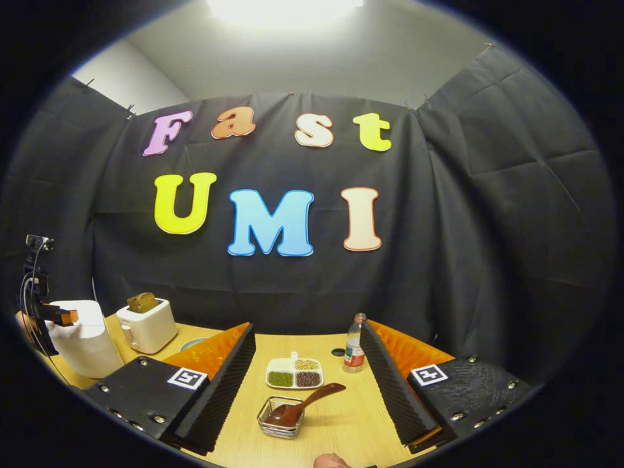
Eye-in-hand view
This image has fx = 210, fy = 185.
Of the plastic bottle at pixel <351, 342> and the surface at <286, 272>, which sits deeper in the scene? The surface at <286, 272>.
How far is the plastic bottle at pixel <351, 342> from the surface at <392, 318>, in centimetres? Approximately 41.1 centimetres.
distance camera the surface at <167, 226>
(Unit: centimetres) Its depth is about 78.4 centimetres.
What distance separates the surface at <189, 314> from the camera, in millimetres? It's about 778 millimetres away.
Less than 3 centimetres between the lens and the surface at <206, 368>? nope
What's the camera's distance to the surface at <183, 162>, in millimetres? Around 819 millimetres.
